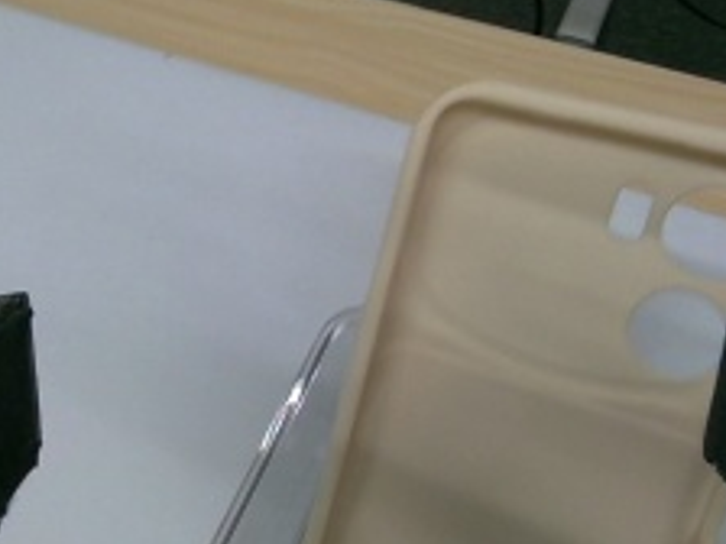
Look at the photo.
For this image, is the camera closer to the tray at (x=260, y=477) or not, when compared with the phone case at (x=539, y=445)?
no
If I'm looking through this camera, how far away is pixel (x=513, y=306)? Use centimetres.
about 16.3 centimetres
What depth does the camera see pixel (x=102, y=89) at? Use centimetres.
about 31.4 centimetres
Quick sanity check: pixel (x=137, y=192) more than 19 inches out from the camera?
no
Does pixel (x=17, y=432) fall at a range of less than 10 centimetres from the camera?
yes
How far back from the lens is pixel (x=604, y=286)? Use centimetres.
about 15.9 centimetres
